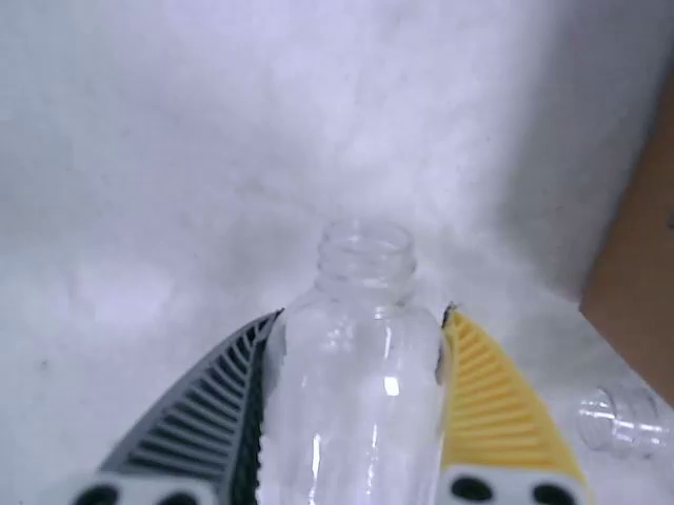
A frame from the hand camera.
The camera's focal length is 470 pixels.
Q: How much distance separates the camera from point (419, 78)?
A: 0.123m
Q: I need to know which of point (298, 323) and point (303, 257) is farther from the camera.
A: Point (303, 257)
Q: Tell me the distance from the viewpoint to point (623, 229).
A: 0.129m
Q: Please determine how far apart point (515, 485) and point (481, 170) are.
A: 0.082m
